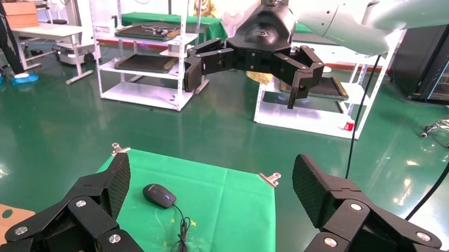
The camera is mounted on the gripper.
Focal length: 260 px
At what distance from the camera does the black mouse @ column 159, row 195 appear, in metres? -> About 0.746 metres.
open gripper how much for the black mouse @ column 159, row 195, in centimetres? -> 5.7 centimetres, roughly.
